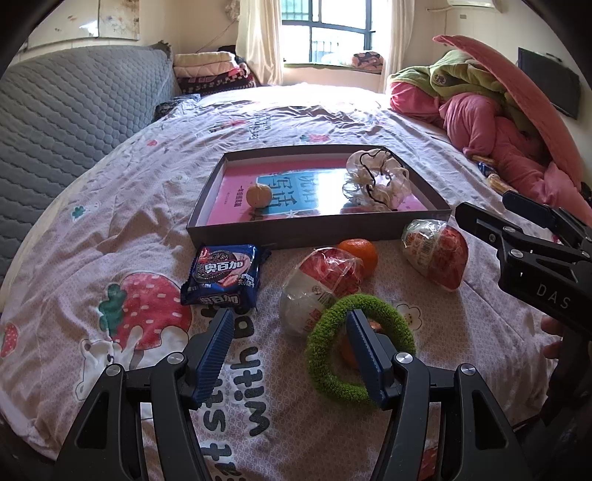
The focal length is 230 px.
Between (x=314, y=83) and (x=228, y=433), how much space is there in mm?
3068

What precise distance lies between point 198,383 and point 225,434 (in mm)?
93

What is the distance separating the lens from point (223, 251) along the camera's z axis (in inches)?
7.95

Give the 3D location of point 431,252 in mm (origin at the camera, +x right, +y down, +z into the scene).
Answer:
(123, -1, 176)

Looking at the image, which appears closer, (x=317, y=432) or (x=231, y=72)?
(x=317, y=432)

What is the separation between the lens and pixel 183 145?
470mm

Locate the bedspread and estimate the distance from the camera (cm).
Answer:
(111, 207), 30.5 cm

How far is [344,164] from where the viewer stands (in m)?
0.376

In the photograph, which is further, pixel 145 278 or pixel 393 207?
pixel 393 207

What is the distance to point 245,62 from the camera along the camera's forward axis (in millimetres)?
1776

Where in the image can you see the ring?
(320, 350)

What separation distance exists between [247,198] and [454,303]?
0.847ft

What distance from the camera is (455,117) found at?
51.3 cm

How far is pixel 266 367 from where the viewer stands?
153 millimetres

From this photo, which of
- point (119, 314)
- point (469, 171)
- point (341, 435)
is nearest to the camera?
point (341, 435)

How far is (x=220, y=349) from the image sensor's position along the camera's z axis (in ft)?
0.305

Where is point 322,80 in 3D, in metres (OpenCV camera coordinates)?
(0.373, -2.136, 2.198)

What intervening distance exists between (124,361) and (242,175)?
0.320m

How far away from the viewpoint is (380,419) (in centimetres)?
11.8
